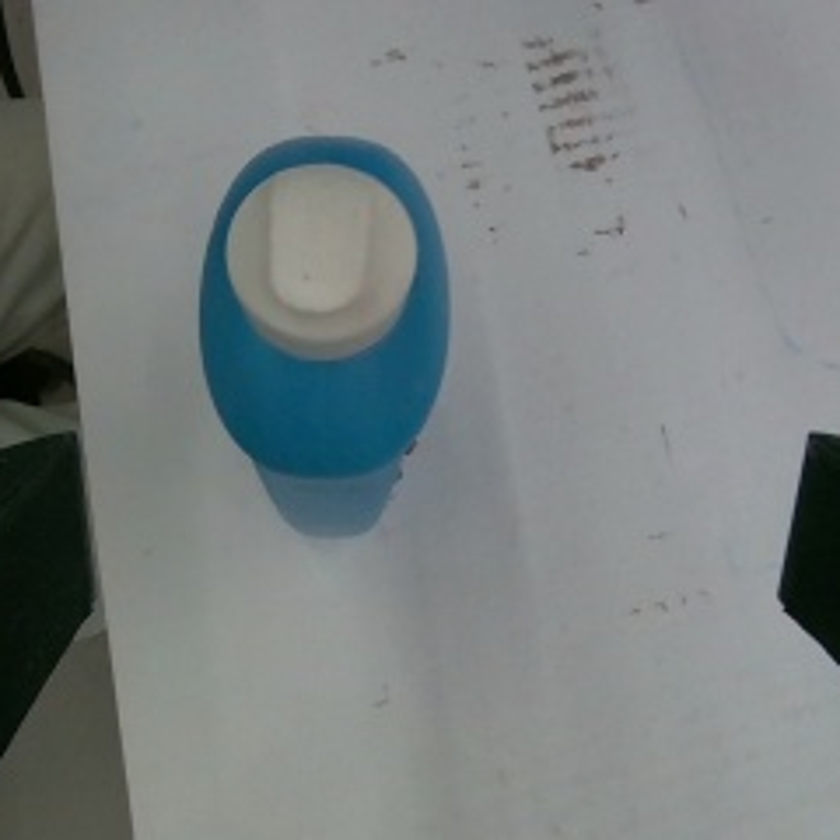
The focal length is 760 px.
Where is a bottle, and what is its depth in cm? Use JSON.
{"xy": [327, 376], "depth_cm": 14.3}
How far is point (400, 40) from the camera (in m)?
0.36
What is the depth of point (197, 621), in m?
0.30
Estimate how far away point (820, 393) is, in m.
0.33
